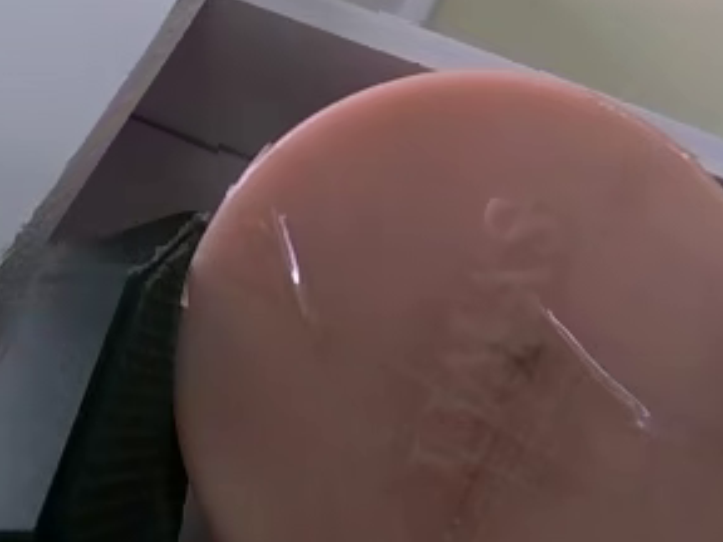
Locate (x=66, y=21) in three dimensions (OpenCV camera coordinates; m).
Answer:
(-0.030, -0.025, 0.097)

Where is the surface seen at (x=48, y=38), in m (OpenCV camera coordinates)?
(-0.031, -0.023, 0.096)

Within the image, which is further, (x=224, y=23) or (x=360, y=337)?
(x=224, y=23)

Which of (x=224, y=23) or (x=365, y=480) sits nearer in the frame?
(x=365, y=480)

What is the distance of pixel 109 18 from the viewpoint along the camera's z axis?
9.7cm

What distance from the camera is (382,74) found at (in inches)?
4.30

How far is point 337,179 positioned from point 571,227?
20 mm

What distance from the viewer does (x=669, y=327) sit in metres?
0.081

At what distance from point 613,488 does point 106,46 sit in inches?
2.43

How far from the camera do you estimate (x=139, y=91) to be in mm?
98

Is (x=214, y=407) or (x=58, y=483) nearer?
(x=58, y=483)

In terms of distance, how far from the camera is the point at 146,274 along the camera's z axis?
0.079 meters

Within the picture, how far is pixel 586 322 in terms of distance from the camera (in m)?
0.081

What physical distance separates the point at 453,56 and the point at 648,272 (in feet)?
0.125

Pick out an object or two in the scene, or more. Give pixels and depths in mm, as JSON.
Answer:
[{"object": "round pink makeup sponge", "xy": [483, 370], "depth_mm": 80}]

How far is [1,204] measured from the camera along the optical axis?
0.089 m

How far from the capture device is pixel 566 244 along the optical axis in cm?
8.2
